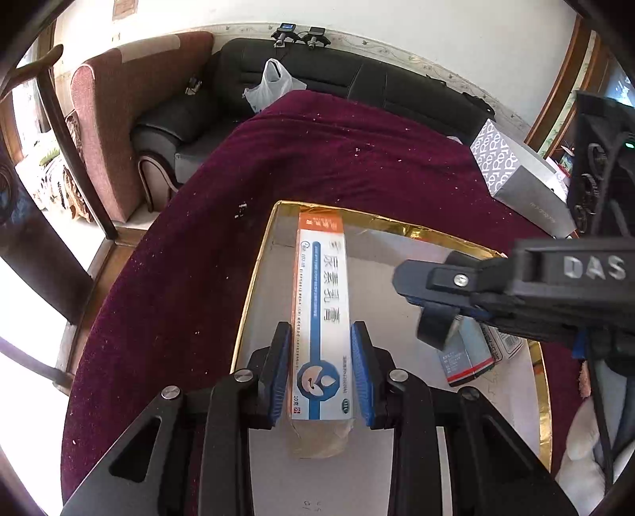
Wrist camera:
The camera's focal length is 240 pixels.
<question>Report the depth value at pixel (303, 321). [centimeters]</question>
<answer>11.2</answer>
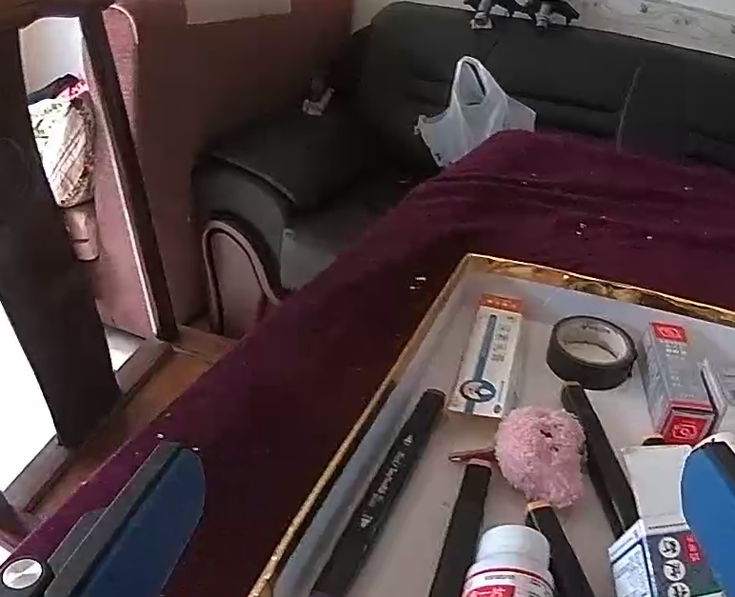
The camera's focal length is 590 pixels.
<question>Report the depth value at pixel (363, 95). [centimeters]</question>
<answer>163.8</answer>
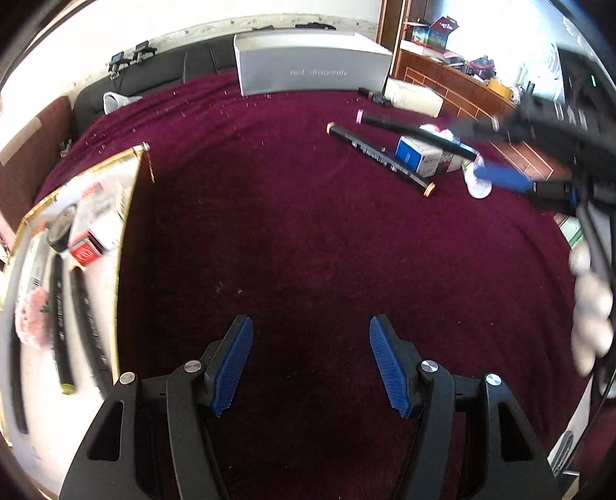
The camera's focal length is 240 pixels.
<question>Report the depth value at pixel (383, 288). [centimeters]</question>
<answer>15.4</answer>
